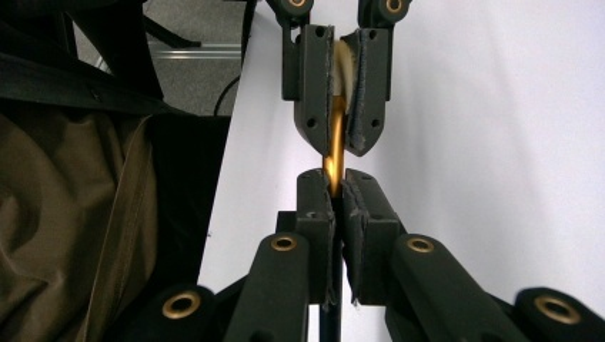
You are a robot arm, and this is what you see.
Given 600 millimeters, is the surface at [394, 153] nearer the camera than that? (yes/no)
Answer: yes
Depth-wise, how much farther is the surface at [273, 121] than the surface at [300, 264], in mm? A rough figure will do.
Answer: 195 millimeters
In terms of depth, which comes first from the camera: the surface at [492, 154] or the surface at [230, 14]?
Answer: the surface at [492, 154]
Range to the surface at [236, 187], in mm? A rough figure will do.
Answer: 230 millimeters
